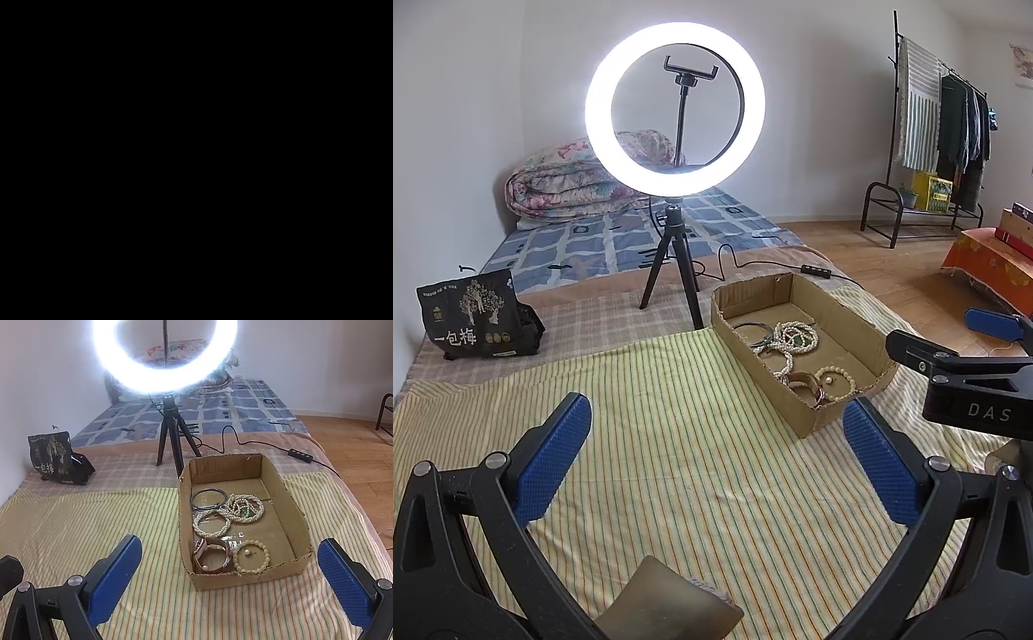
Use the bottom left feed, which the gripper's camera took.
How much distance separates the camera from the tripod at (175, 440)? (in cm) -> About 44.9 cm
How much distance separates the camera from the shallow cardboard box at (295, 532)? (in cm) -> About 29.3 cm
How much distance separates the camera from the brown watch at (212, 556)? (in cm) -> About 31.0 cm
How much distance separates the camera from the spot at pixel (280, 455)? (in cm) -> About 53.5 cm
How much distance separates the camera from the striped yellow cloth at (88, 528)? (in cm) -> About 39.3 cm
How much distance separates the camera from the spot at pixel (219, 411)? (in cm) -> About 89.7 cm
